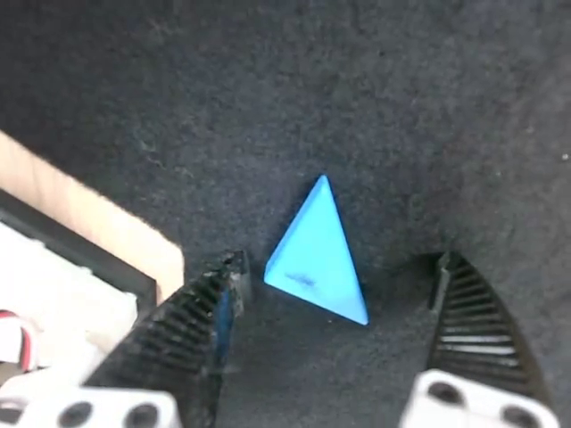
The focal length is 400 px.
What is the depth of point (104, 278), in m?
0.12
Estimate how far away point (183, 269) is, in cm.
12.4
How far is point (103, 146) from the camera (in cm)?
10.5
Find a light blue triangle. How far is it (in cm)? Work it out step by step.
Pixel: (320, 259)
Opposite edges: (264, 273), (347, 248)
Size in the image = √((347 − 264)² + (273 − 248)²) = 87 px
Physical size ≈ 2.7 cm
Depth = focal length × physical size ÷ size in the image = 400 × 2.7 ÷ 87 = 12.4 cm
